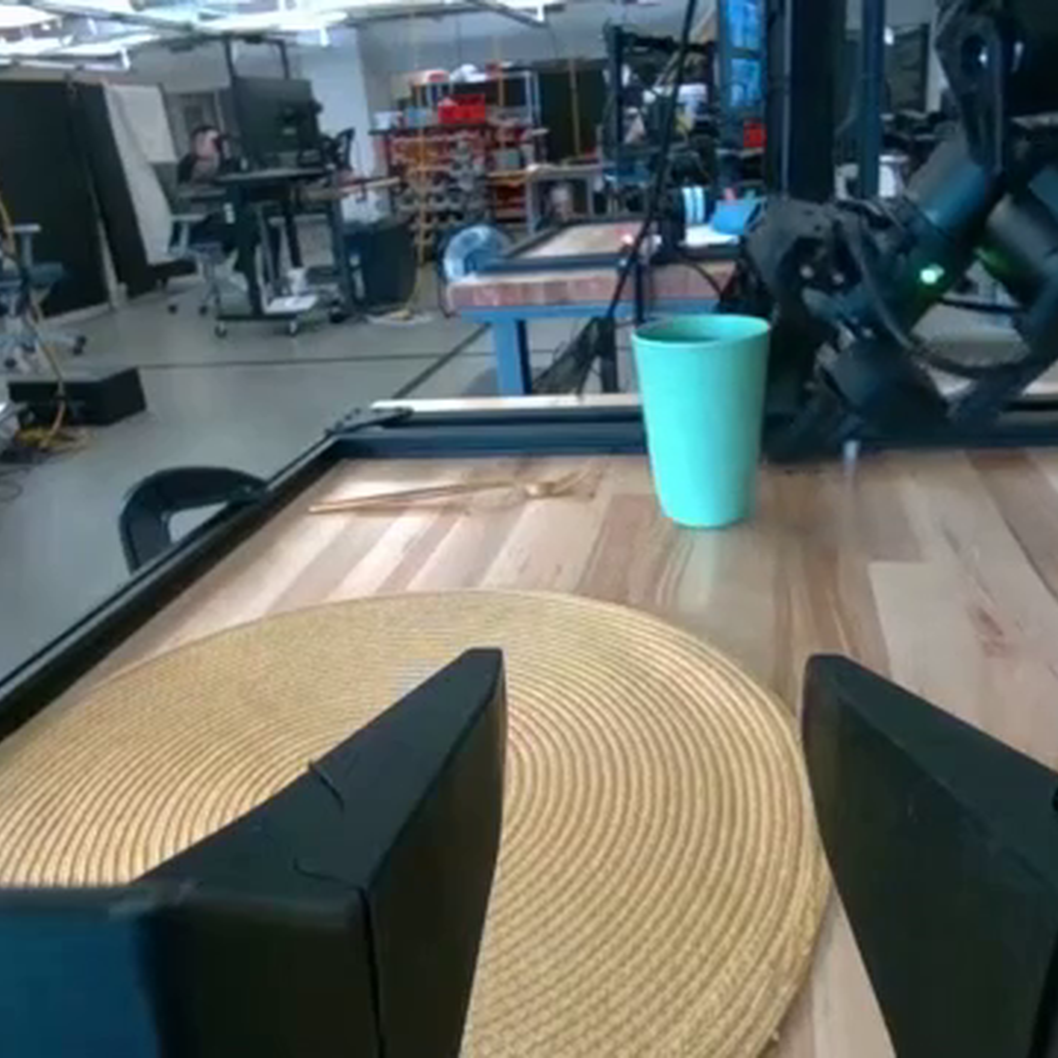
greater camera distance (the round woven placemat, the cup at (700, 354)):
cup
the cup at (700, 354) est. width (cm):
7
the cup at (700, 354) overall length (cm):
14
